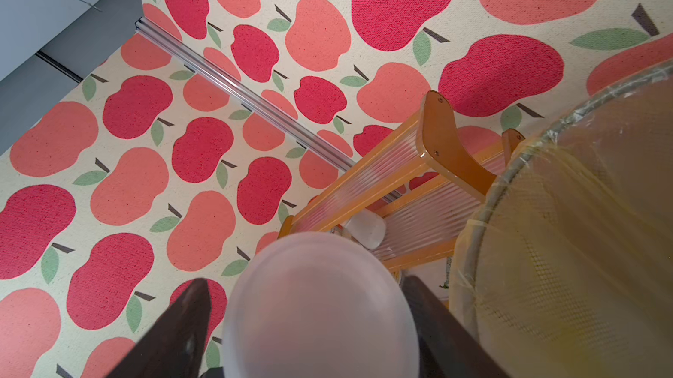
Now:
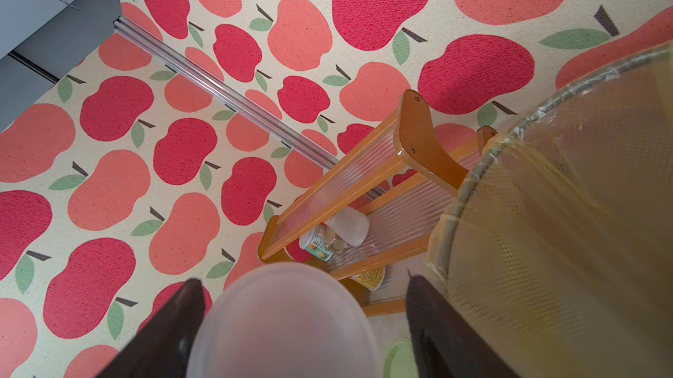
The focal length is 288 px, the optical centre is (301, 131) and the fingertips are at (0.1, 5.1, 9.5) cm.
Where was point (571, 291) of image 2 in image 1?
[607, 303]
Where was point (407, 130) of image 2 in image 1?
[430, 132]
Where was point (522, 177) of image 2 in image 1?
[555, 182]
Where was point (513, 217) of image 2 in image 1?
[545, 224]
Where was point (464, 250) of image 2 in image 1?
[492, 257]
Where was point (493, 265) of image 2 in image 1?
[523, 274]
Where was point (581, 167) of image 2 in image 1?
[620, 174]
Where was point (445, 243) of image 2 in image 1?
[472, 249]
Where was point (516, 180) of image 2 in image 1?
[548, 186]
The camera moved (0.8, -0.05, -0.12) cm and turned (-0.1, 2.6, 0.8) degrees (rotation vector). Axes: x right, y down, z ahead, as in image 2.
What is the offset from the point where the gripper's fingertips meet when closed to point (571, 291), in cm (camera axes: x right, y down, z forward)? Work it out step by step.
Match in image 1: (607, 303)
Lens distortion: small
Without the rotation = (607, 303) rotated by (0.1, -2.6, -0.8) degrees = (582, 291)
Disparity in x = 582 - 571 = 11 px
Pixels from centre = 582 - 301 = 281 px
Depth = (focal length * move right - pixels from centre * move ahead) / disparity = (288 * 0.8 - 281 * (-0.12)) / 11 = (230.4 - (-33.72)) / 11 = 264.12 / 11 = 24.0 cm
Right of the camera: about 22.5 cm
Down from the camera: about 12.5 cm
From the fingertips = (right, down, depth) - fingertips = (22.5, 12.5, 24.0) - (0.1, 5.1, 9.5) = (22.4, 7.4, 14.5) cm
If I closed now, would that point be between the fingertips? no
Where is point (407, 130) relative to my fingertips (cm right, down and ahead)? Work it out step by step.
Match in image 1: (430, 132)
Lens distortion: small
Without the rotation = (430, 132) rotated by (0.1, -2.6, -0.8) degrees = (415, 130)
Disparity in x = 415 - 407 = 8 px, too small to triangulate
Depth by eye: about 32.8 cm
Right of the camera: about 12.2 cm
Down from the camera: about 0.0 cm
From the fingertips = (right, down, depth) - fingertips = (12.2, 0.0, 32.8) - (0.1, 5.1, 9.5) = (12.1, -5.1, 23.3) cm
If I closed now, would that point be between the fingertips? no
